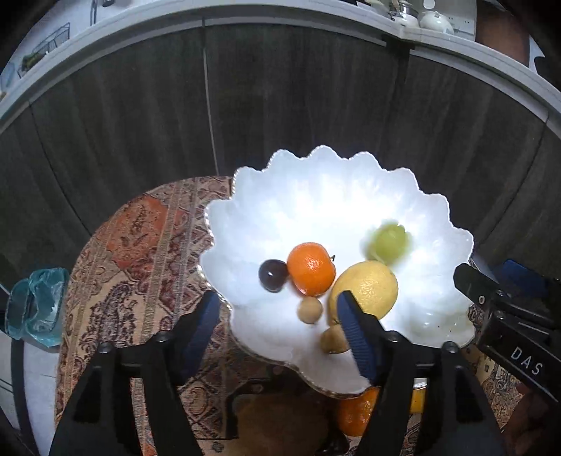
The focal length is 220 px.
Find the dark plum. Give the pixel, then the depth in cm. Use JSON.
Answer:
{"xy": [273, 275], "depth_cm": 18.8}

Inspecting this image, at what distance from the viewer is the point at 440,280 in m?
0.186

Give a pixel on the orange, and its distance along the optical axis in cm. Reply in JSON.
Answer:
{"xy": [310, 268], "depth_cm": 17.1}

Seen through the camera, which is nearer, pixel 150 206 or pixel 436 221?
pixel 436 221

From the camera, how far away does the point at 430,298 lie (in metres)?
0.184

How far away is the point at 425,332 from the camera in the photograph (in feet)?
0.514

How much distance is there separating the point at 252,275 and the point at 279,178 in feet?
0.409

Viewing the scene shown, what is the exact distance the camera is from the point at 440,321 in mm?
153

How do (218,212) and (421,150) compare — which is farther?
(421,150)

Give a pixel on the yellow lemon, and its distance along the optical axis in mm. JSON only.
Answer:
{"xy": [366, 288], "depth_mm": 152}

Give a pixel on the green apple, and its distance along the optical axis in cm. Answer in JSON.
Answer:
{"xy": [389, 243], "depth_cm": 19.5}

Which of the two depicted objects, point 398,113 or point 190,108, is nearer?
point 190,108

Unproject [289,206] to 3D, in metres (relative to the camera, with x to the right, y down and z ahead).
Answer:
(0.014, -0.040, 0.263)

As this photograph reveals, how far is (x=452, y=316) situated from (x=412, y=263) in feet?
0.290

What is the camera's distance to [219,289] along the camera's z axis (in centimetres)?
14.6

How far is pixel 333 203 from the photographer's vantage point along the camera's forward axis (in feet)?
0.904

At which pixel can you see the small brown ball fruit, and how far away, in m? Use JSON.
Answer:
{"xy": [310, 309], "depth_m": 0.170}

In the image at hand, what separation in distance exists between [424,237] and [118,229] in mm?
415

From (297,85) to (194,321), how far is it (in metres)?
0.445

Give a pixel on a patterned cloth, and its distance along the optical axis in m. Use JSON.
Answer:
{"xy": [140, 252], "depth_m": 0.229}

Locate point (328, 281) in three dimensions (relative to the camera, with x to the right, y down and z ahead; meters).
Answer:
(0.042, 0.036, 0.177)

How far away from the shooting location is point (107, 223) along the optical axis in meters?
0.258

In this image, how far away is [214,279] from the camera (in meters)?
0.149
